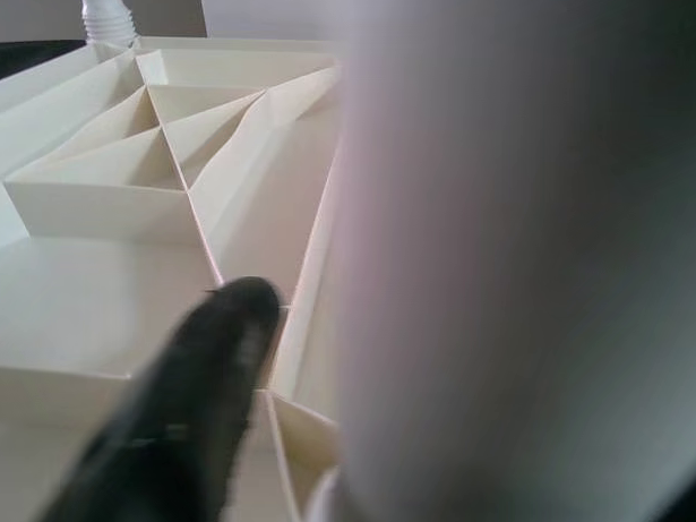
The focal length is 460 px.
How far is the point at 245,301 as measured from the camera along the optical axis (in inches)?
3.33

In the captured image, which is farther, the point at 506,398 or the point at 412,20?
the point at 506,398

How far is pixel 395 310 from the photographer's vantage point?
0.063 m

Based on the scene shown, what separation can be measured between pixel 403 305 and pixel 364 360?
0.040ft

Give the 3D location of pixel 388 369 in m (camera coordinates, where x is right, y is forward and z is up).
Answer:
(0.006, 0.065, -0.015)

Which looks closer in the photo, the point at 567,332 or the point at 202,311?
the point at 567,332

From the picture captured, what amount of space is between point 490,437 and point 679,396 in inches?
0.96

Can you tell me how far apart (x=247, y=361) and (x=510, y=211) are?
0.049 m

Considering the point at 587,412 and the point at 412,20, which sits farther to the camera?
the point at 587,412

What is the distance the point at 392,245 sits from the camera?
0.059 meters

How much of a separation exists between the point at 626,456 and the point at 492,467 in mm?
19

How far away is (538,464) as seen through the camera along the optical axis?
0.064m

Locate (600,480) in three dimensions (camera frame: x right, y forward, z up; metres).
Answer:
(0.037, 0.066, -0.032)

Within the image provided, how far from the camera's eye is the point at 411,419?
6.4cm

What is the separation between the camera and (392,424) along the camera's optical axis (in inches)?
2.60

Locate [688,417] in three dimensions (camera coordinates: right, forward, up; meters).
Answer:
(0.045, 0.059, -0.020)

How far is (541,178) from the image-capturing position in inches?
1.85

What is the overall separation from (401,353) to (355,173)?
0.084 ft

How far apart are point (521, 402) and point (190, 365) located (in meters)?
0.047

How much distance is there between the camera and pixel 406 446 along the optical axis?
6.6 centimetres

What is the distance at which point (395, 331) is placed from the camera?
63 mm
